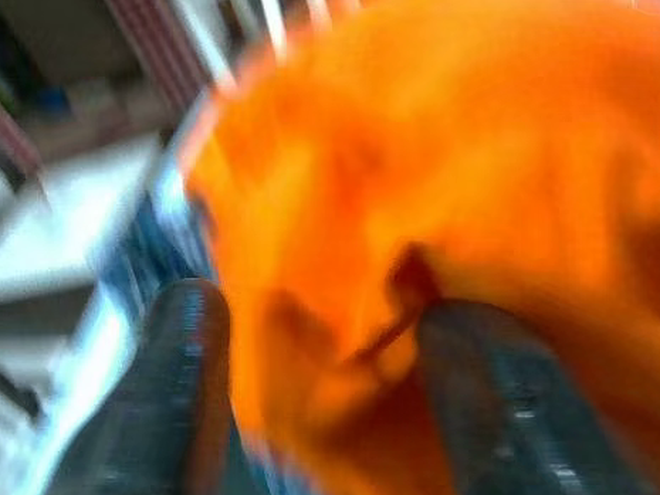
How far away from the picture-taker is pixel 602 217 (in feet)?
0.29

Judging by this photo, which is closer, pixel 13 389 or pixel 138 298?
pixel 138 298

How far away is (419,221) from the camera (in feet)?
0.31

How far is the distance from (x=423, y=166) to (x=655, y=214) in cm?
3.5

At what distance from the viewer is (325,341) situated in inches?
4.16

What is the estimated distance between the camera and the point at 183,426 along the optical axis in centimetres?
6.3

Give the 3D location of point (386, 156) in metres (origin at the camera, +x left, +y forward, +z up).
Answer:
(-0.010, 0.103, 0.016)

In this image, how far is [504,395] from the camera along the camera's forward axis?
70 mm

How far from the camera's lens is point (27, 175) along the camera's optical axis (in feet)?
3.09

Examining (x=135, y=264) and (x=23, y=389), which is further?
(x=23, y=389)

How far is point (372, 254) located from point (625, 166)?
0.04 meters

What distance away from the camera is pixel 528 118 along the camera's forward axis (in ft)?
0.32

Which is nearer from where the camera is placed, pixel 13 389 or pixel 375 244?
pixel 375 244

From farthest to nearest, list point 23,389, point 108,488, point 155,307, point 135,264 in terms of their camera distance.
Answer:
point 23,389, point 135,264, point 155,307, point 108,488

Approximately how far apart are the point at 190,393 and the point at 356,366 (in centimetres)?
4.2

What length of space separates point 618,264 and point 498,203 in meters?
0.02

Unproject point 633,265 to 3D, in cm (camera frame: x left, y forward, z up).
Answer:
(-4.5, 8.8, -0.3)

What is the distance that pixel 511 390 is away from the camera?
70mm

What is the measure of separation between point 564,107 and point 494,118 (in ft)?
0.04

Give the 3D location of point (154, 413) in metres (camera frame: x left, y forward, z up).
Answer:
(0.020, 0.063, -0.019)

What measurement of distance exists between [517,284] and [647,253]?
20 millimetres

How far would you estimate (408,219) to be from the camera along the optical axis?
0.317ft

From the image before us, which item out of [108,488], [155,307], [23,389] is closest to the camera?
[108,488]
